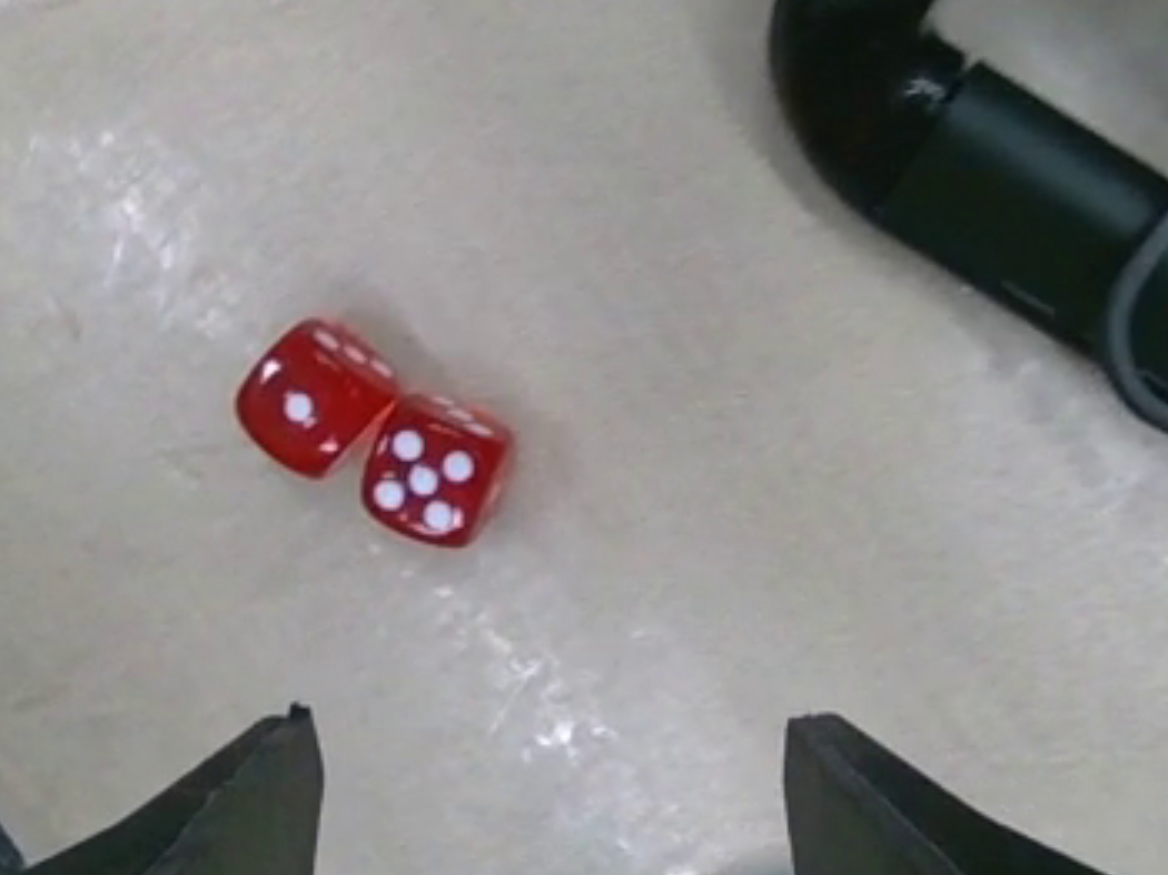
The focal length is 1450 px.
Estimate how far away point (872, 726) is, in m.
0.216
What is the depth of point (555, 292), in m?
0.216
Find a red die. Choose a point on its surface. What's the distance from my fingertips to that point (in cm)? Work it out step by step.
Where the fingertips would meet: at (550, 733), depth ~ 14.6 cm
Red die: at (315, 392), depth ~ 20.6 cm
Ahead = object depth - fingertip depth = 20.6 - 14.6 = 6.0 cm
Right of the fingertips ~ -3.4 cm
Down from the fingertips ~ -3.4 cm
Total distance = sqrt(ahead**2 + right**2 + down**2) = sqrt(6.0**2 + (-3.4)**2 + (-3.4)**2) = 7.7 cm
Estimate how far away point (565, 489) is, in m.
0.219
